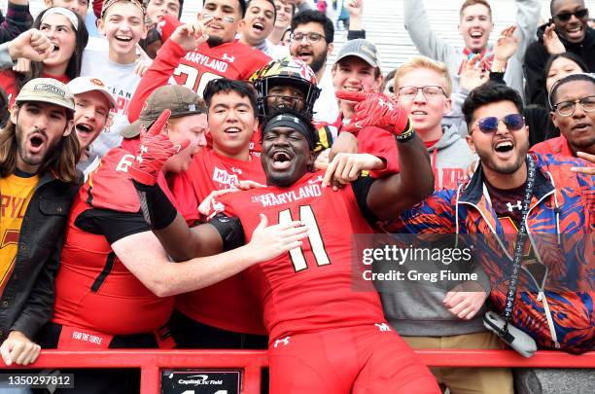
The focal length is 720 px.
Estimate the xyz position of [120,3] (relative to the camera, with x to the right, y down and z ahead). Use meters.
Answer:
(-1.45, -1.58, 5.85)

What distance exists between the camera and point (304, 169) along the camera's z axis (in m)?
3.86

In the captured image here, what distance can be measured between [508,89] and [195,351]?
7.24 feet

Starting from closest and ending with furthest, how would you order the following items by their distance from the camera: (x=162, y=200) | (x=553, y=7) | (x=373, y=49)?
(x=162, y=200)
(x=373, y=49)
(x=553, y=7)

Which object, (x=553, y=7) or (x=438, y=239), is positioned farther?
(x=553, y=7)

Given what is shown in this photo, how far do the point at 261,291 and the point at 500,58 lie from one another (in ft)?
11.4

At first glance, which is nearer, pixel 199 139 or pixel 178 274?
pixel 178 274

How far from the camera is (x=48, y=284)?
3.74m

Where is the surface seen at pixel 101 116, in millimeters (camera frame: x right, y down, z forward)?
(-1302, -536, 4766)

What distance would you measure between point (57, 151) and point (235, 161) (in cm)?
101

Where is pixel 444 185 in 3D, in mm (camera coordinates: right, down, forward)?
(924, -73, 4496)

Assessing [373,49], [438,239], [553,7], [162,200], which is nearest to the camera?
[162,200]

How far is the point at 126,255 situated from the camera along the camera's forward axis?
354 cm

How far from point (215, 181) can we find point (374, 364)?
57.8 inches

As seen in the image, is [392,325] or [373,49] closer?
[392,325]

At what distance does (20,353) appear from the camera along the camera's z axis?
3.45 m

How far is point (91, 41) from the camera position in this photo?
20.4 ft

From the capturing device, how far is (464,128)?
5.98 meters

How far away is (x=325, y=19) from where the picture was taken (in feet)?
20.9

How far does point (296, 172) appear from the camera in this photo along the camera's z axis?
376cm

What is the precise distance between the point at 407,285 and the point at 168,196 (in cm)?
135

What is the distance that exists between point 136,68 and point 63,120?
179 cm

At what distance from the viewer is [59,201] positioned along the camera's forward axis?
3.82 m
